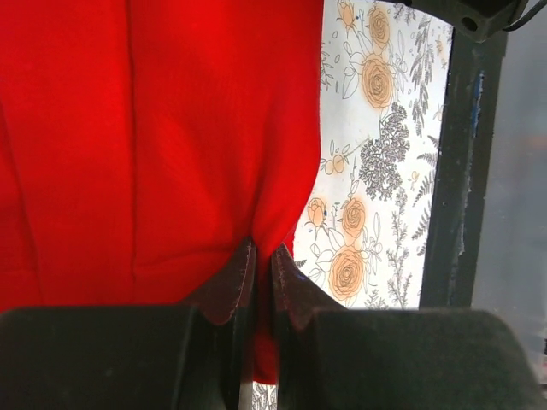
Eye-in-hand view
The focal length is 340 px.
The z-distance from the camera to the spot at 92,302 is 137 mm.
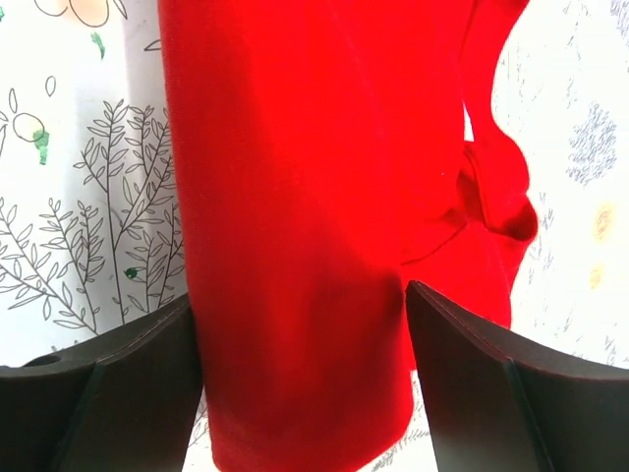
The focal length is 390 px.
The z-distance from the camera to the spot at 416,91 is 169 mm.
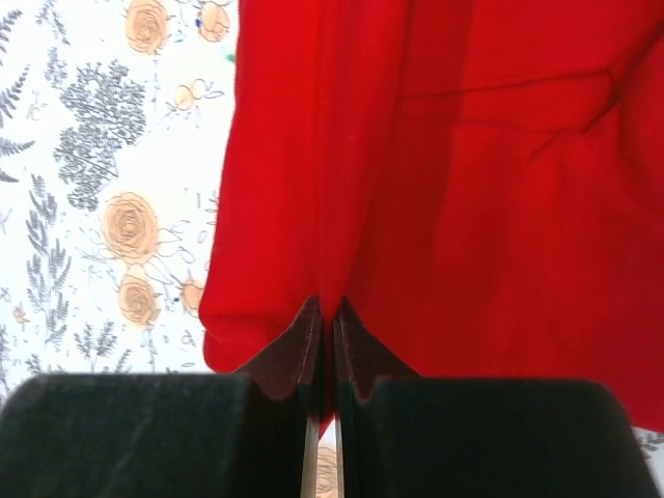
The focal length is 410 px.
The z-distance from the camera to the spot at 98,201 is 231 mm.
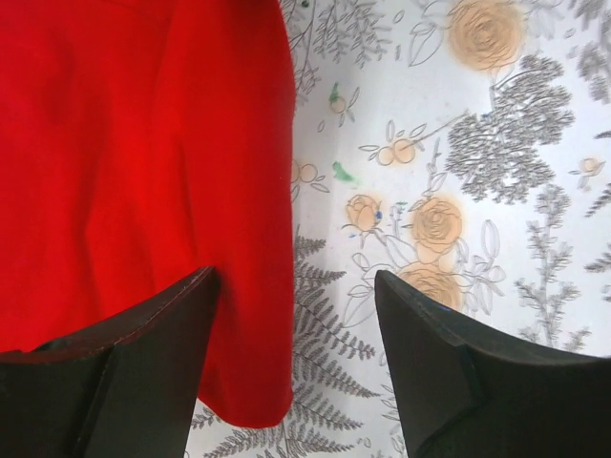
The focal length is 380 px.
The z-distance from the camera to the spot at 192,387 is 118 mm.
